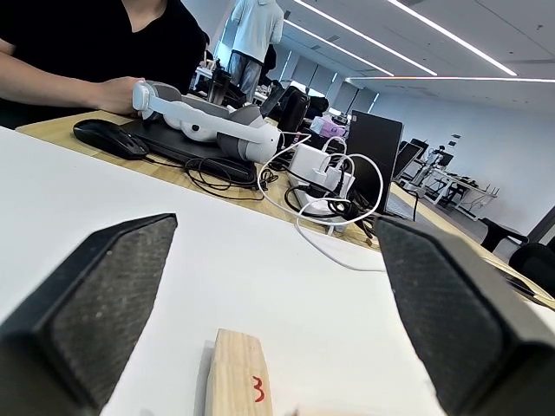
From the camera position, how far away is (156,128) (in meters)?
0.516

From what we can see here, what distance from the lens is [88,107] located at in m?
0.522

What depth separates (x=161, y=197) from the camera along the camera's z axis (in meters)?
0.341

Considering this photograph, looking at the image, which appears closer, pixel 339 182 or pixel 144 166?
pixel 144 166

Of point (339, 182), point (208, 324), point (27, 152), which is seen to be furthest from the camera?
point (339, 182)

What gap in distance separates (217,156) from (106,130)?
18.0cm

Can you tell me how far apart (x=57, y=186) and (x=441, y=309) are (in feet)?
1.147

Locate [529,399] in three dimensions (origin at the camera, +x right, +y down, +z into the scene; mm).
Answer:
(43, 31, 43)

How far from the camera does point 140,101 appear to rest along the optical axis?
0.469 meters

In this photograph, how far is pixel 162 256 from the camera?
8.8 centimetres

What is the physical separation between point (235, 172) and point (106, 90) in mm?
308

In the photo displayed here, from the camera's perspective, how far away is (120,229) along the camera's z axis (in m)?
0.068

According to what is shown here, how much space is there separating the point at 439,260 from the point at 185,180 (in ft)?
1.331

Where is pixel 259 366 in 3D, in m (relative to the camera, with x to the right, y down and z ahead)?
(-0.011, 0.102, 0.177)

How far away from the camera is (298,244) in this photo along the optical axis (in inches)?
14.75

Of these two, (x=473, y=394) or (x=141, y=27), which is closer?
(x=473, y=394)

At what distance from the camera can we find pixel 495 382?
0.153 ft

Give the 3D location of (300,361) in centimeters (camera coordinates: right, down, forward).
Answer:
(1.9, 11.6, 20.7)

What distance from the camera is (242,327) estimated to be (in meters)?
0.214

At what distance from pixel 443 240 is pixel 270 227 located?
1.064 feet

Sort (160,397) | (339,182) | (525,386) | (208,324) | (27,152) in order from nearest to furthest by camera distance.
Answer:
(525,386)
(160,397)
(208,324)
(27,152)
(339,182)

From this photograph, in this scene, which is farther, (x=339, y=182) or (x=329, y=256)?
(x=339, y=182)

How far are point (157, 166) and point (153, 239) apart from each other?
1.280 ft
